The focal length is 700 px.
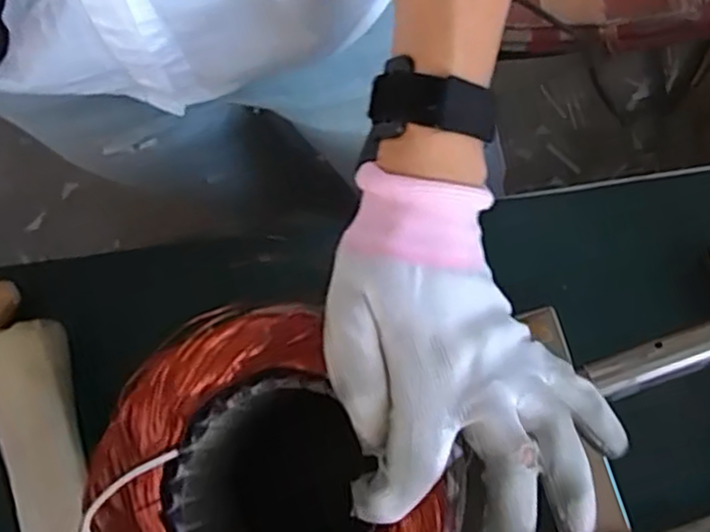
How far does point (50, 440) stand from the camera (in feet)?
1.450

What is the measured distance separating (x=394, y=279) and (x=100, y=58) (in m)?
0.192

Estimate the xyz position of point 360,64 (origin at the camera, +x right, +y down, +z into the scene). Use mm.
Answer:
(7, -134, 459)

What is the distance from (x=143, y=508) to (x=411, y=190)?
160 mm

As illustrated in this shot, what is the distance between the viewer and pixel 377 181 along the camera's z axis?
0.306m

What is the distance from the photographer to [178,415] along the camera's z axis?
30.9cm

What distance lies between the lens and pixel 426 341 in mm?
277

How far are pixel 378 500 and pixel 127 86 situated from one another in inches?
10.09

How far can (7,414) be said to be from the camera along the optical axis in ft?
1.466

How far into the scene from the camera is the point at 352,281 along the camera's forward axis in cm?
29.1

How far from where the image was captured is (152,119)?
1.759ft

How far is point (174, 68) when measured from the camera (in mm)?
388

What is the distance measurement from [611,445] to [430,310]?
10.3 centimetres

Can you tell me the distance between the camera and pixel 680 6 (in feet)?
2.149

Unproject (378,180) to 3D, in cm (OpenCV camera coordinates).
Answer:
(1.3, -3.8, 30.5)

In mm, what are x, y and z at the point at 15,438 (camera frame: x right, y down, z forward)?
(-176, 90, 441)
